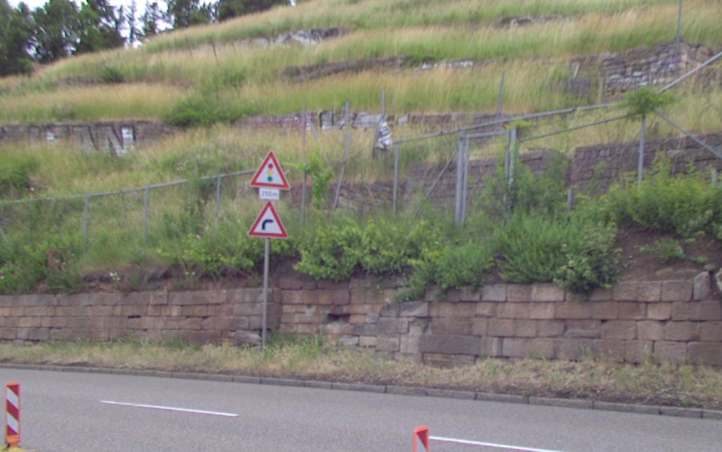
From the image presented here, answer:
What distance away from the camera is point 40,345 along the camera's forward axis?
19508 millimetres

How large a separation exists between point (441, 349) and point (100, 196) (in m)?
17.0

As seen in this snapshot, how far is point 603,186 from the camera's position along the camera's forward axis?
14.9 metres

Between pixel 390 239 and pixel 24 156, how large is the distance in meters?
22.3

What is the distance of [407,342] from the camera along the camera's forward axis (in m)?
13.3

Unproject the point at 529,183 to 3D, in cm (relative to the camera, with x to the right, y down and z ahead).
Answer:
(282, -67, 1285)

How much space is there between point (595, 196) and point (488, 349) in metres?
3.08

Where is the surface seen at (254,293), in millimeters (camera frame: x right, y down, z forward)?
(-2209, 1358, 15669)

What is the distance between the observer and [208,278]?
1688 cm

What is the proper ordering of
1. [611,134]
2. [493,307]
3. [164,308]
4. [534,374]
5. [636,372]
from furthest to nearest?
[164,308] → [611,134] → [493,307] → [534,374] → [636,372]

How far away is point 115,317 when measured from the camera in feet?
59.2

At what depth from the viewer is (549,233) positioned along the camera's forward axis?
1224 cm

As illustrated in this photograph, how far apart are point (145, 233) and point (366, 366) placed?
319 inches

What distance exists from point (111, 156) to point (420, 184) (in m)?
18.4

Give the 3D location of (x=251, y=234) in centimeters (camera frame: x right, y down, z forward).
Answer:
(-217, 18, 1526)

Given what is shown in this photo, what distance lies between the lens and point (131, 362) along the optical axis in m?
16.7

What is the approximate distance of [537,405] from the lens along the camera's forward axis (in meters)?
10.5

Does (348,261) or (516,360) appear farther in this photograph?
(348,261)

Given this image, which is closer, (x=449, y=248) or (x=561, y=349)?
(x=561, y=349)

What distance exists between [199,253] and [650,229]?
9367 mm

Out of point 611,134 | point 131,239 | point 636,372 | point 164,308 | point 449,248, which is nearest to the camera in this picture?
point 636,372

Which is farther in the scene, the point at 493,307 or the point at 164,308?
the point at 164,308

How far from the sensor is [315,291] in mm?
15313
